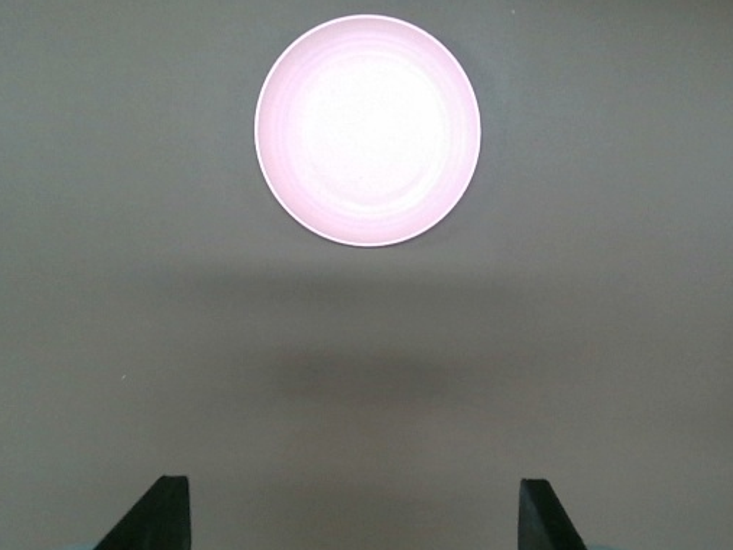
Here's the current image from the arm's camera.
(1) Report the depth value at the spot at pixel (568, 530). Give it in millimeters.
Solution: 120 mm
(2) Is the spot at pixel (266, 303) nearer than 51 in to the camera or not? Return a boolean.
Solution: true
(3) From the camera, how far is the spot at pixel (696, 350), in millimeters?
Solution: 538 mm
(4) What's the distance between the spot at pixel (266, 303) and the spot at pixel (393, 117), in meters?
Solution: 0.209 m
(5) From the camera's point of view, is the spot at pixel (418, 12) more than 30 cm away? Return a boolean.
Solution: true
